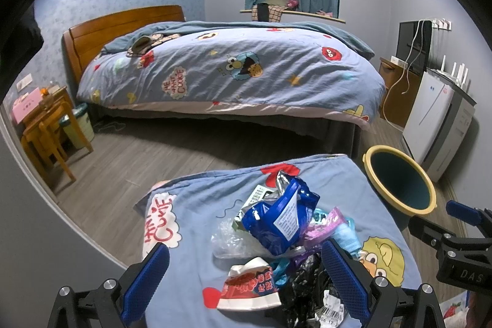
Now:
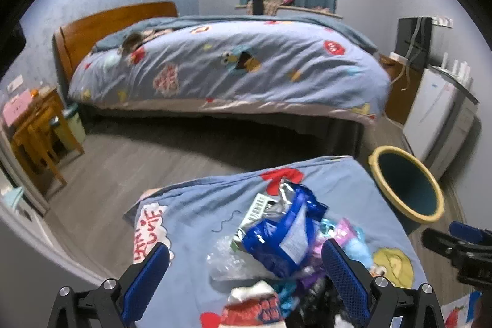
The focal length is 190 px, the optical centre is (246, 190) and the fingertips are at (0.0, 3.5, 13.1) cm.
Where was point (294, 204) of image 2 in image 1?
[287, 191]
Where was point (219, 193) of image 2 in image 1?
[223, 184]
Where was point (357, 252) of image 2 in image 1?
[345, 235]
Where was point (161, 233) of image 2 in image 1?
[170, 218]
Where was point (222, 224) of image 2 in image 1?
[225, 211]
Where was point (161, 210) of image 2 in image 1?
[171, 199]
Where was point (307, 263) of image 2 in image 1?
[299, 244]
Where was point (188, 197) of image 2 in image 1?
[195, 187]
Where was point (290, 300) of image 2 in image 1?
[284, 277]
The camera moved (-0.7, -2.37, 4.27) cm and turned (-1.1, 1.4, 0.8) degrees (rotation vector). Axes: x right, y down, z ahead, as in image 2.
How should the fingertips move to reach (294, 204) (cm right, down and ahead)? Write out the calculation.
In image 1: (287, 191)
Lens distortion: small
Corrected for the turn = (287, 191) rotated by (1.1, -1.4, -0.8) degrees = (282, 187)
Parallax in y = 187 - 204 = -17 px
Pixels from centre = 187 - 190 = -3 px
Depth = (focal length * move down - pixels from centre * move ahead) / parallax = (190 * (-2.37) - (-3) * 4.27) / (-17) = (-450.3 - (-12.81)) / (-17) = -437.49 / (-17) = 25.7 cm
Right of the camera ~ 6.6 cm
Down from the camera ~ 2.1 cm
Offset = (right, down, depth) - fingertips = (6.6, 2.1, 25.7) - (0.0, 3.5, 13.1) = (6.6, -1.4, 12.6) cm
Would the fingertips close on that exact spot? no
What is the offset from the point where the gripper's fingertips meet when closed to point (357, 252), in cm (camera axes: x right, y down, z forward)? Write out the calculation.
In image 1: (345, 235)
Lens distortion: too large to triangulate
Depth by eye ~ 22.9 cm
Right of the camera ~ 15.9 cm
Down from the camera ~ 8.9 cm
Offset = (right, down, depth) - fingertips = (15.9, 8.9, 22.9) - (0.0, 3.5, 13.1) = (15.9, 5.4, 9.8) cm
Would the fingertips close on that exact spot? no
